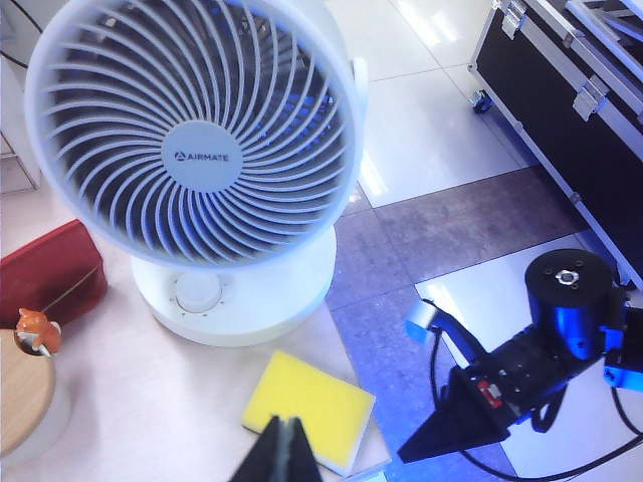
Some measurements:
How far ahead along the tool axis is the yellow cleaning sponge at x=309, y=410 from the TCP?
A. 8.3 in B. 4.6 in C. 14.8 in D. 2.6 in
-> A
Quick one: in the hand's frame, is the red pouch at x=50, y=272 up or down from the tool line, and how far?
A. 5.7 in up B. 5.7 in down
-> B
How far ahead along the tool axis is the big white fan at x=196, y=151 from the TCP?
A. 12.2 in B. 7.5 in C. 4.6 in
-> B
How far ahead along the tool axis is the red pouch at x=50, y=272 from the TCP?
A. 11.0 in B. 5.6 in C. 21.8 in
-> A
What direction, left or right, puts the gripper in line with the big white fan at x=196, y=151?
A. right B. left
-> B
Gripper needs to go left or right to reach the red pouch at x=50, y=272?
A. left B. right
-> A
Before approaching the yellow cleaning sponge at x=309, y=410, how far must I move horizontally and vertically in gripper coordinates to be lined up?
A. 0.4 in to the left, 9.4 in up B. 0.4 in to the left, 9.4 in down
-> B
